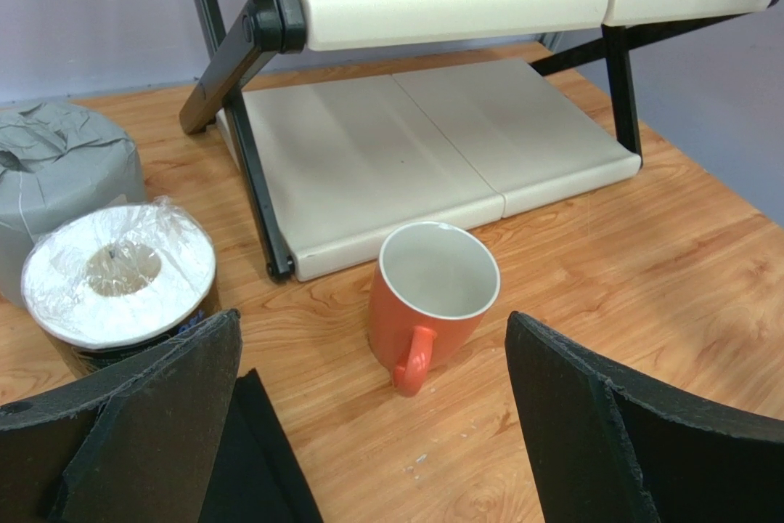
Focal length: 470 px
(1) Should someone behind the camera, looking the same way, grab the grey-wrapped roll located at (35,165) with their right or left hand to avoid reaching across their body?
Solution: left
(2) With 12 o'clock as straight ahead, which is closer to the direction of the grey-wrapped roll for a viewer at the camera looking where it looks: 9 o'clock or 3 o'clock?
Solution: 9 o'clock
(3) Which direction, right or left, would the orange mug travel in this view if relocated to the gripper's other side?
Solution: left
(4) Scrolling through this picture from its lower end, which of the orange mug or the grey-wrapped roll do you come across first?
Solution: the orange mug
